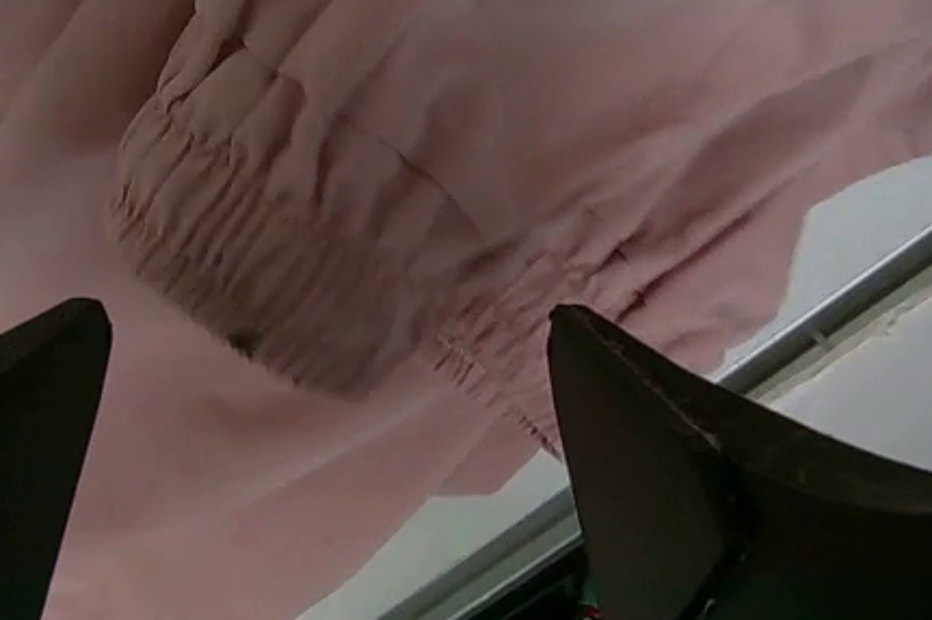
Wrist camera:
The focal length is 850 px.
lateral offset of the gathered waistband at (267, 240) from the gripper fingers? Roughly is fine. It's 13 millimetres to the left.
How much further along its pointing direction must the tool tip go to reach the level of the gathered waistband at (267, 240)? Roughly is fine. About 26 millimetres along the axis.
